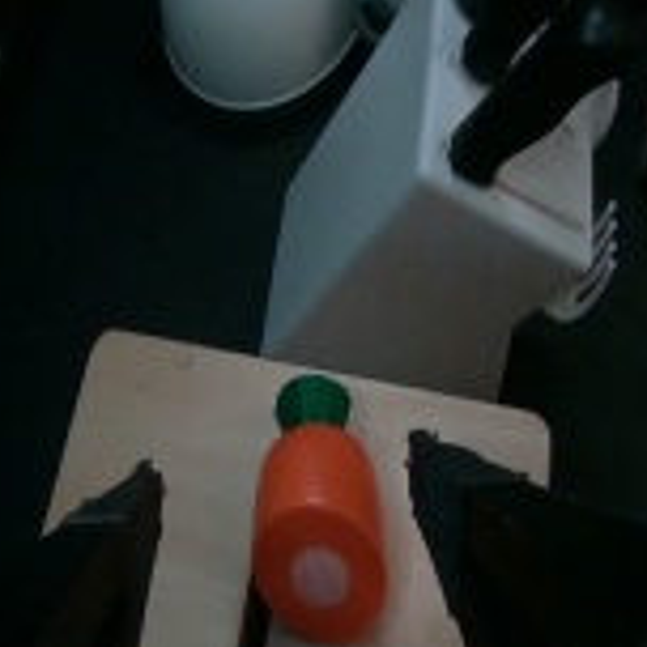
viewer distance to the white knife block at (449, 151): 195 millimetres
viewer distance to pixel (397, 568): 179 millimetres
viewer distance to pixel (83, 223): 361 millimetres
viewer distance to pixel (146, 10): 403 millimetres
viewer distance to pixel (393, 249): 216 millimetres
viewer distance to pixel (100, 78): 392 millimetres
